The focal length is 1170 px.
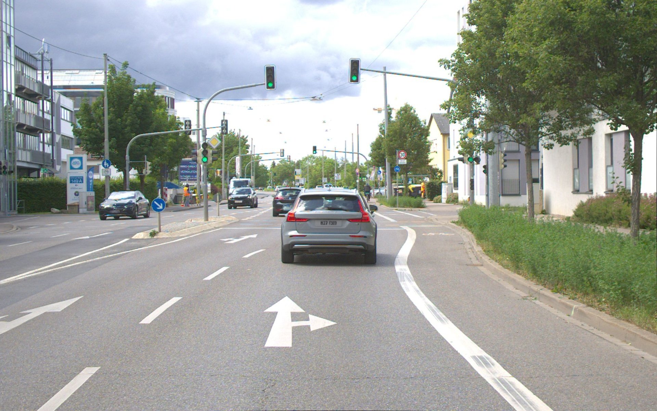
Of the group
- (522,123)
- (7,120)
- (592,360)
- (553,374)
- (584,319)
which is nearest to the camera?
(553,374)

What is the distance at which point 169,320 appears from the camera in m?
13.1

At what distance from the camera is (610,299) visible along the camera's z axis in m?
14.2

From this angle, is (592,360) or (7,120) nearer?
(592,360)

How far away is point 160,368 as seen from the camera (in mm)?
9867

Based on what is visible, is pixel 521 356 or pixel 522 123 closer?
pixel 521 356

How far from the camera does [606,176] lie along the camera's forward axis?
156 feet

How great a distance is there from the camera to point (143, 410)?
8033 mm

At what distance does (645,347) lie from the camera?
1119 cm

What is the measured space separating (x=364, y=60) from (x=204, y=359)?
123ft

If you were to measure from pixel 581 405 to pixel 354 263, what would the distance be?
15106 mm

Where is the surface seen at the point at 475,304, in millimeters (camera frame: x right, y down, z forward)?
(1953, 1339, 15390)

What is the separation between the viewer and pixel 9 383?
9.08 metres

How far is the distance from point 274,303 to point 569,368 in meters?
5.90

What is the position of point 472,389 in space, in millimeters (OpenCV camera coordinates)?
(1110, 1418, 8913)

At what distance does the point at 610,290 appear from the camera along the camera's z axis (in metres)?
12.5

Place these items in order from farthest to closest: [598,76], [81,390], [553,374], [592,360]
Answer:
1. [598,76]
2. [592,360]
3. [553,374]
4. [81,390]

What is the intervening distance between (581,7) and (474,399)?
10.2 metres

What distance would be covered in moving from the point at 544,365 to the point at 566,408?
78.0 inches

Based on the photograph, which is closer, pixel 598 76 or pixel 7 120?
pixel 598 76

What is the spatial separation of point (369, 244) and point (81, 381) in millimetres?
12814

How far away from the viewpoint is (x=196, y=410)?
7.97 meters

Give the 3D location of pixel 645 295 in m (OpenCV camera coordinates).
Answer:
(3.29, 0.96, 12.07)
